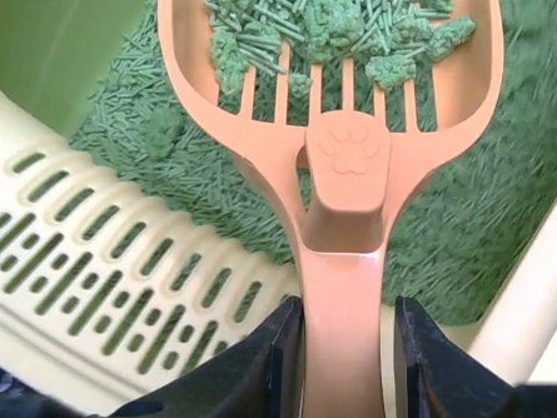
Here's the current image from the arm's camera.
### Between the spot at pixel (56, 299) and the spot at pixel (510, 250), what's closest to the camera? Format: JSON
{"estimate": "spot at pixel (56, 299)"}

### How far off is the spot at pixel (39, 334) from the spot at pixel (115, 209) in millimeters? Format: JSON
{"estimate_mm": 49}

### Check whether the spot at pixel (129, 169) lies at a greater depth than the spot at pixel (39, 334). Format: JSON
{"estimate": true}

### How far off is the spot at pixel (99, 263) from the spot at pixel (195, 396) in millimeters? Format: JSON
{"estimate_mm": 125}

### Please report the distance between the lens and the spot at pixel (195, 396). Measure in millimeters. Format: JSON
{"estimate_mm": 83}

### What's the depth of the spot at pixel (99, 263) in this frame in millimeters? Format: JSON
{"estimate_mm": 198}

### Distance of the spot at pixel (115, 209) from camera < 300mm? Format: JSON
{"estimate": true}

